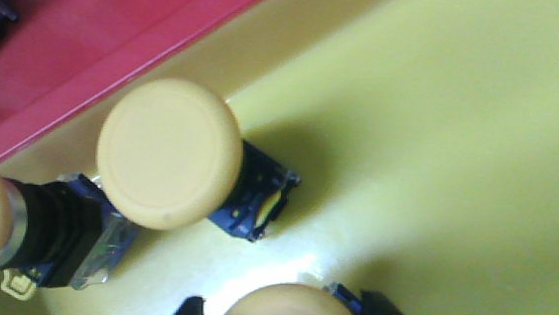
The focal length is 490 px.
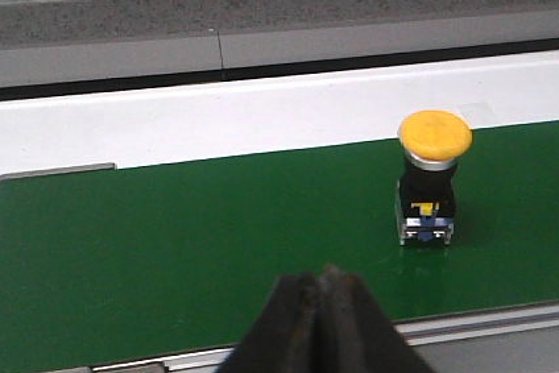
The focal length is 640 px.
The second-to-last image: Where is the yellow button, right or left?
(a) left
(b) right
(a) left
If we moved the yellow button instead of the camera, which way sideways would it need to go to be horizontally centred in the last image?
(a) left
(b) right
(a) left
